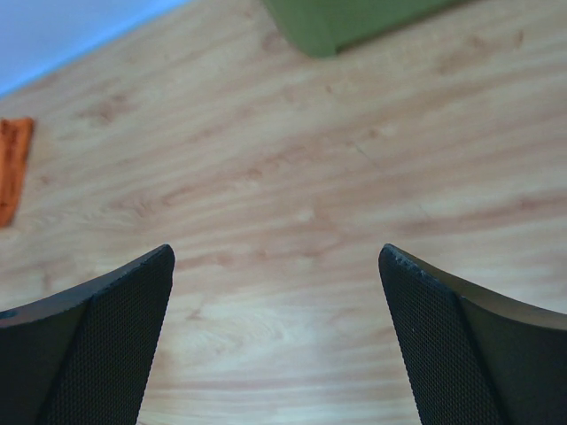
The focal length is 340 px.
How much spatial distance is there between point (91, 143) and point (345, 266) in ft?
1.537

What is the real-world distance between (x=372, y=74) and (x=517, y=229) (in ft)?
0.733

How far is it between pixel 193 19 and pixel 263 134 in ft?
0.876

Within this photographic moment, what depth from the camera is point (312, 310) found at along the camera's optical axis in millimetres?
352

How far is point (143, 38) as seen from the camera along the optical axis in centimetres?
58.5

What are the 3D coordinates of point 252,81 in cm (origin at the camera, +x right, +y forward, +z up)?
(-3.6, 46.2, 17.4)

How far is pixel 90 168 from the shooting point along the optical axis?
0.550 meters

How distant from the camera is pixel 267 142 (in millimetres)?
428

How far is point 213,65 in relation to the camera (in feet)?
1.640

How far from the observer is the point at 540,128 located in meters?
0.312

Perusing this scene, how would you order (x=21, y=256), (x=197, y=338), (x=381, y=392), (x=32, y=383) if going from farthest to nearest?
(x=21, y=256), (x=197, y=338), (x=381, y=392), (x=32, y=383)

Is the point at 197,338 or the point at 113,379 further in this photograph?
the point at 197,338

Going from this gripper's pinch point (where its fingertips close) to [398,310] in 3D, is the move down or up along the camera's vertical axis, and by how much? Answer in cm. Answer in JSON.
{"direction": "down", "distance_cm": 1.8}

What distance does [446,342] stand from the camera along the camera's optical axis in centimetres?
9.3

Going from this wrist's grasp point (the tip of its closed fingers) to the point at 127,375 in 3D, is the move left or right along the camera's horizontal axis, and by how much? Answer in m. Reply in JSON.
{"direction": "left", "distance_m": 0.046}

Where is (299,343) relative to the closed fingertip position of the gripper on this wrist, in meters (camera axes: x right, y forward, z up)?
(0.021, 0.199, -0.115)

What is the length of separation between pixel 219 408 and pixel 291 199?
239 mm

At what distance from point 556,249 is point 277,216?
26.1 cm

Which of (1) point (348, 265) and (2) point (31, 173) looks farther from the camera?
(2) point (31, 173)

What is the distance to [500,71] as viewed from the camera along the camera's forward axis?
0.340 metres

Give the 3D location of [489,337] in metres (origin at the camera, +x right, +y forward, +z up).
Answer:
(0.046, 0.074, -0.028)

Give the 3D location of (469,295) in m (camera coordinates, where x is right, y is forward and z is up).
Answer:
(0.051, 0.091, -0.023)

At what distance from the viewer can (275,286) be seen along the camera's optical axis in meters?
0.374

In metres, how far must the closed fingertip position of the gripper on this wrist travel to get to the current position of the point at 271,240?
0.242

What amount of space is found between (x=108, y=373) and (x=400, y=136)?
343mm

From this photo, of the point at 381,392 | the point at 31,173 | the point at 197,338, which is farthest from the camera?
the point at 31,173
